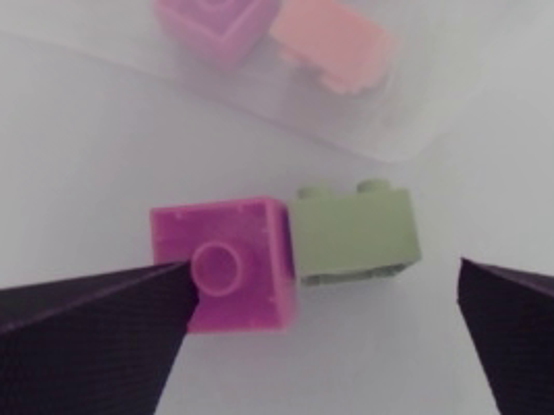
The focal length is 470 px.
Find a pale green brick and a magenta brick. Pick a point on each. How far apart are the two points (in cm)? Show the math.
Pale green brick: at (353, 235), depth ≈ 9.9 cm
Magenta brick: at (225, 262), depth ≈ 10.3 cm
Gap across the image ≈ 3.0 cm
Depth gap = 10.3 − 9.9 = 0.4 cm
Straight-line distance = √(gap across the image² + depth gap²) = √(3.0² + 0.4²) = 3.0 cm
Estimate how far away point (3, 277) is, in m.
0.13
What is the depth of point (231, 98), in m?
0.16
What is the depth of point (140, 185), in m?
0.15
